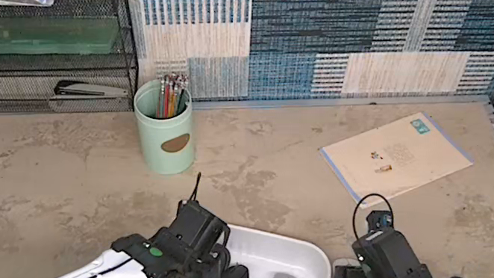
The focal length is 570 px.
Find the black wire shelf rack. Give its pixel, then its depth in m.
(33, 28), 1.096 m
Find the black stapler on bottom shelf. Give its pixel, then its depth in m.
(63, 87), 1.123 m
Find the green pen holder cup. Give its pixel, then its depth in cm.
(167, 143), 104.0 cm
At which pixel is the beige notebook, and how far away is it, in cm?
(376, 164), 112.2 cm
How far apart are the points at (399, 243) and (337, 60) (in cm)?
59.7
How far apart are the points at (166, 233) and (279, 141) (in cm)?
50.9
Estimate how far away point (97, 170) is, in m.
1.13
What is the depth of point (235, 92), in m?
1.26
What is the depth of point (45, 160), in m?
1.15
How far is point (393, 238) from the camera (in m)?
0.68
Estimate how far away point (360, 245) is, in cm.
71.2
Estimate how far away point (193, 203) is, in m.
0.71
